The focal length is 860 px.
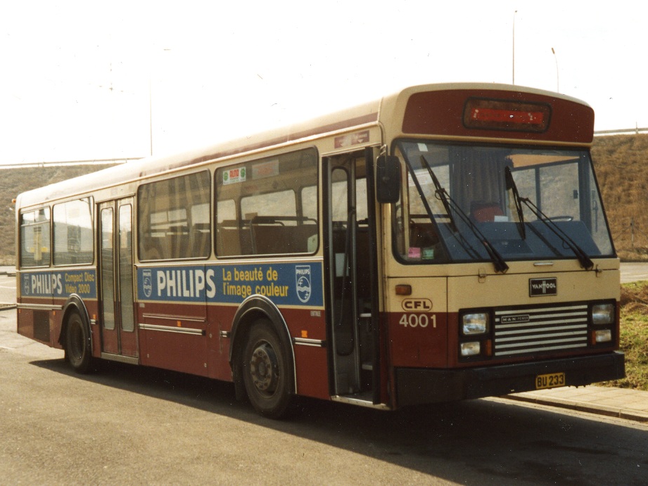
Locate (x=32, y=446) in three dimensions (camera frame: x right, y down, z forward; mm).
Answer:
(-2632, 1844, 7741)

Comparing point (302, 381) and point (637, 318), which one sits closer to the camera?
point (302, 381)

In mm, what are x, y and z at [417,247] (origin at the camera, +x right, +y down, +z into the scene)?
(795, 42, 7314)

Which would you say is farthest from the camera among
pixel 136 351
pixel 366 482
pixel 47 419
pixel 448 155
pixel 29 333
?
pixel 29 333

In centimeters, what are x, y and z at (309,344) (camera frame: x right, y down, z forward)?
(-14, 98, 829)

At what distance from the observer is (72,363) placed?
13.9 metres

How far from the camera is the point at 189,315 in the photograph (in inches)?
411

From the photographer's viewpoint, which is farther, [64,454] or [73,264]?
[73,264]

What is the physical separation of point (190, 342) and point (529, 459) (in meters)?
4.78

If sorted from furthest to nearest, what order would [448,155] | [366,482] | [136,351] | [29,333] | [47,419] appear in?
1. [29,333]
2. [136,351]
3. [47,419]
4. [448,155]
5. [366,482]

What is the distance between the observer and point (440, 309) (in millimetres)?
7136

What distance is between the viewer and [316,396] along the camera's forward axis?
8211 mm

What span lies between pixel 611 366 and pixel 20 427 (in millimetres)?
5791

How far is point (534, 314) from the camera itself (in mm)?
7489

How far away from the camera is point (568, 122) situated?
8229 millimetres

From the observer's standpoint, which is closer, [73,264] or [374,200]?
[374,200]

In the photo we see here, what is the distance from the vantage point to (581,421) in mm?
8670

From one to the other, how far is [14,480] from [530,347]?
4.35 meters

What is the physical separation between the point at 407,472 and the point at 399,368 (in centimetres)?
94

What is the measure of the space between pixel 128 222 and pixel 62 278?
2.85 meters

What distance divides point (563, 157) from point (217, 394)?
5430mm

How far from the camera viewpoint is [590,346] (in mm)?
7801

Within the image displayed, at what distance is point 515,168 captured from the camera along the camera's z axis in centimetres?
776
